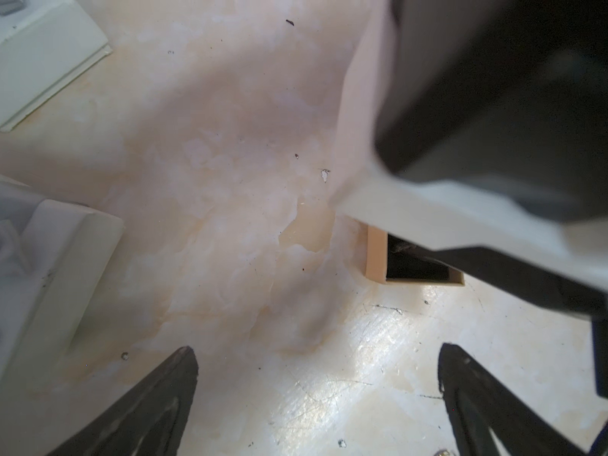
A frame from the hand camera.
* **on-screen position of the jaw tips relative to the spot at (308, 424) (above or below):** above
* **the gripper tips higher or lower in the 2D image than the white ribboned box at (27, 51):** lower
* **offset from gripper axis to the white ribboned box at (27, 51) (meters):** left 0.137, up 0.099
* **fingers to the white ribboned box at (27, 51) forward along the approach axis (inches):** 3.1
